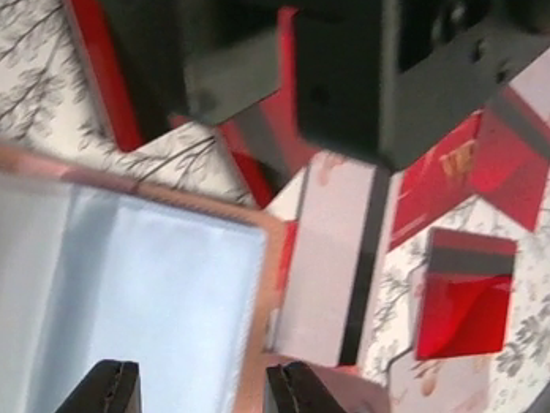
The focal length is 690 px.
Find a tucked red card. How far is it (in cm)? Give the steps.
Location: (471, 260)
Edge pixels: (458, 355), (474, 234)
Size in pixels = √((474 - 458)² + (355 - 234)²) = 122 px
Real size ≈ 5.3 cm
Distance = focal length × real size / size in pixels = 690 × 5.3 / 122 = 30.0 cm
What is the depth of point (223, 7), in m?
0.092
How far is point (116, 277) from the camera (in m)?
0.156
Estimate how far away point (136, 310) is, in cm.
16.1
